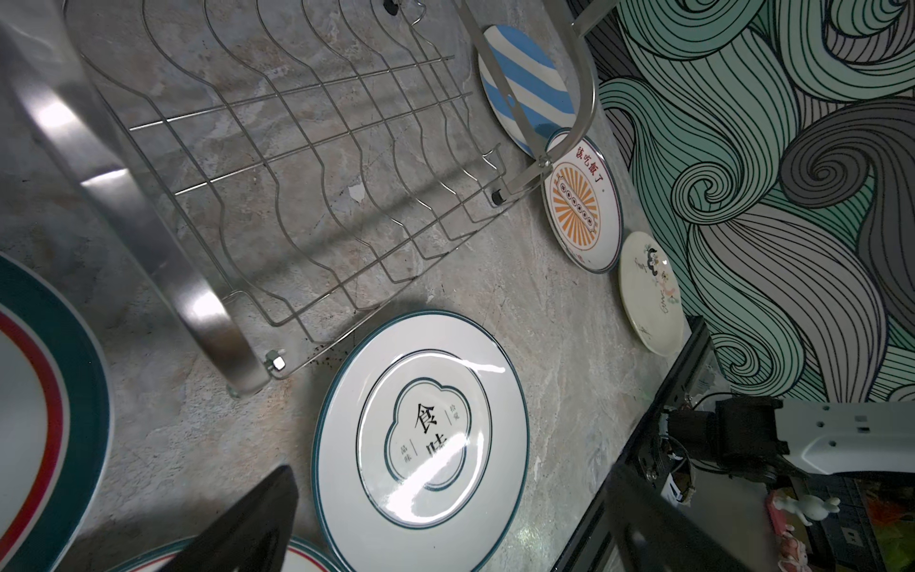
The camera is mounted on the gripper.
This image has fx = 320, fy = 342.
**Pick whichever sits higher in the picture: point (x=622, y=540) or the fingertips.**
the fingertips

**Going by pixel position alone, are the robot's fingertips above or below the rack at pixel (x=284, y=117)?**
below

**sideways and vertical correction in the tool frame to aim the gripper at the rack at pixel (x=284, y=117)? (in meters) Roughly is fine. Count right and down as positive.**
-0.13, -0.09

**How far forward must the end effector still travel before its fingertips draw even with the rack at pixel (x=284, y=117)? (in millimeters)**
237

